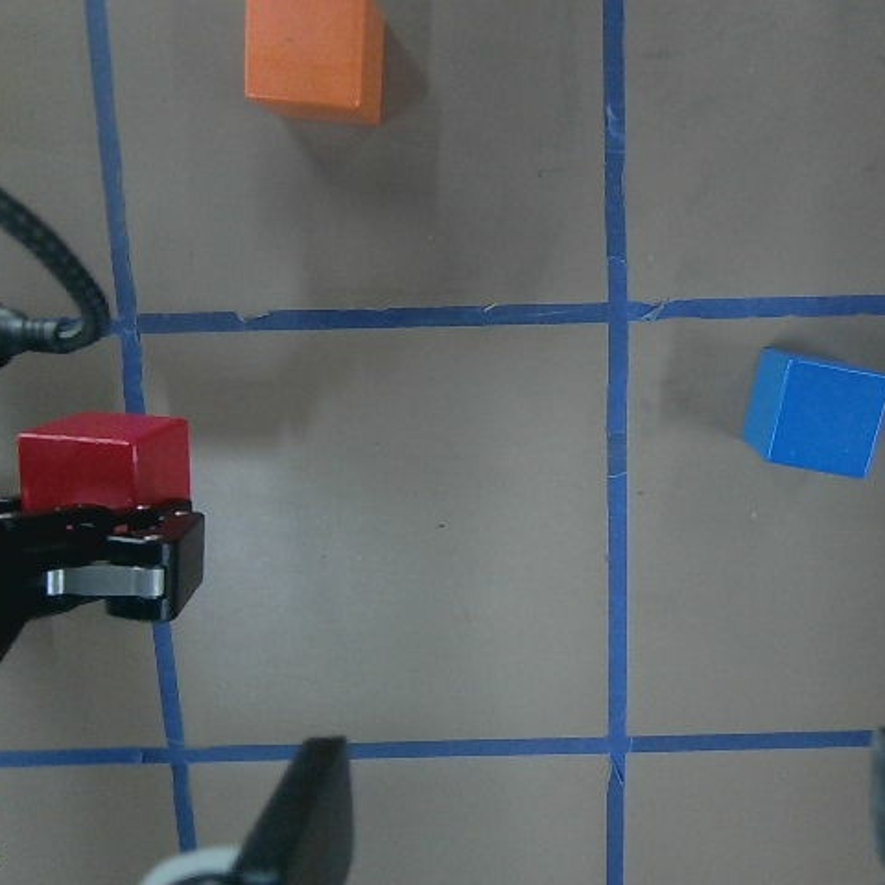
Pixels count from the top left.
Figure out the distance from the fingertips to the red block at pixel (106, 460). around 25.7 centimeters
Does the orange block at pixel (314, 50) appear on the left or right relative to the tool tip? left
Determine the left-right offset of the blue block at pixel (815, 413) from the fingertips. 11.2 centimeters to the right
Looking at the wrist camera feed, what's the up/down separation between the blue block at pixel (815, 413) and the gripper's pointing line? 5.0 centimeters up
How much up or down, in gripper terms, separates the jaws' aim from the orange block at pixel (314, 50)? 20.4 centimeters up
What depth does the camera see the blue block at pixel (815, 413) at? around 38.8 centimeters
